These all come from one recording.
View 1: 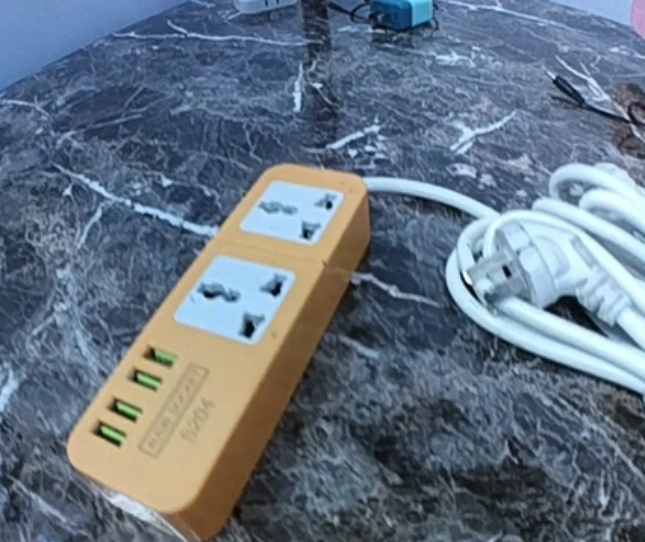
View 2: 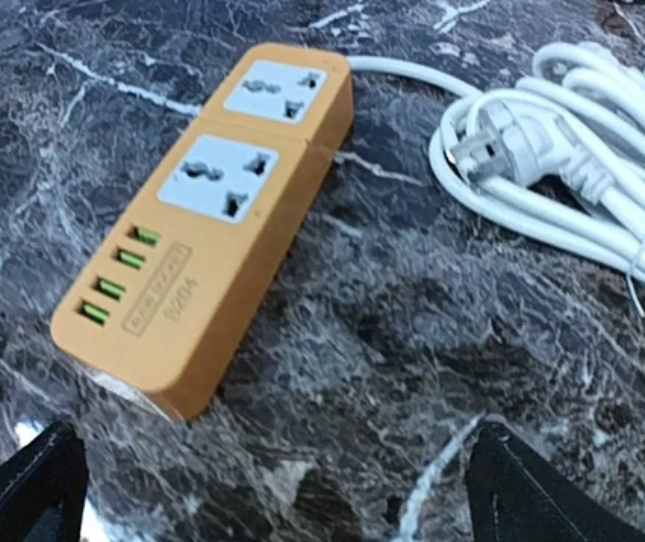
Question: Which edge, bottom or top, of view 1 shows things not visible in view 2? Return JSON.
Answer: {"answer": "top"}

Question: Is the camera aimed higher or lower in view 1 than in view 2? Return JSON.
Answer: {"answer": "higher"}

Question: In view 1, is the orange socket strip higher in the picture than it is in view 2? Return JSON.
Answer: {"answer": "no"}

